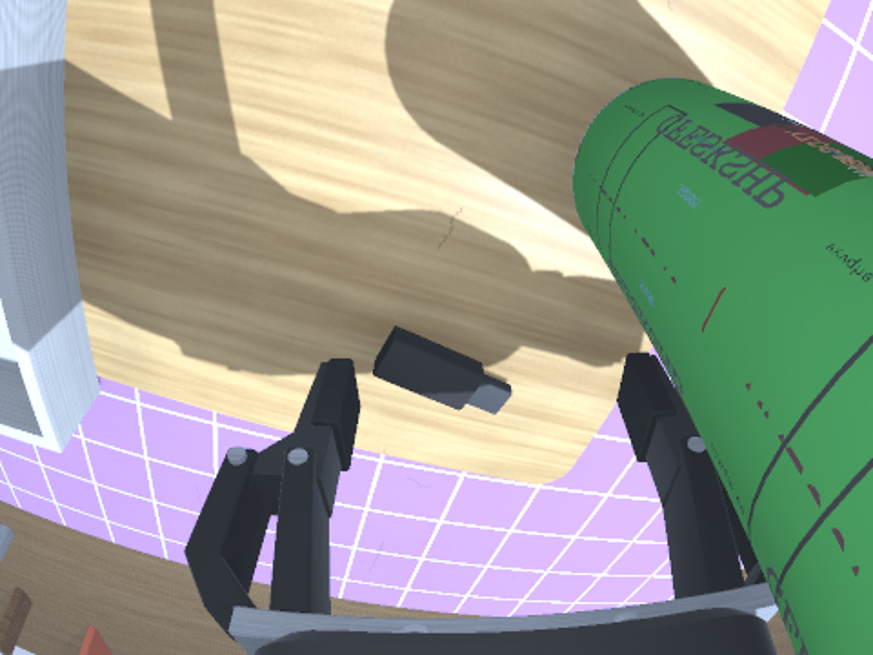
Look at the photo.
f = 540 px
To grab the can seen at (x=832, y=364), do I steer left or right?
I'd say right.

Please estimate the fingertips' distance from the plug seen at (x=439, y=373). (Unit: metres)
That's about 0.015 metres.

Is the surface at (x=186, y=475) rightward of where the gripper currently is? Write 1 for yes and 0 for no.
0

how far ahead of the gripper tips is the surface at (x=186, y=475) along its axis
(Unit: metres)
The surface at (x=186, y=475): 0.012 metres.

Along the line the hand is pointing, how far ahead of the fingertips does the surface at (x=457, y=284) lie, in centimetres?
1.3 centimetres from the fingertips.

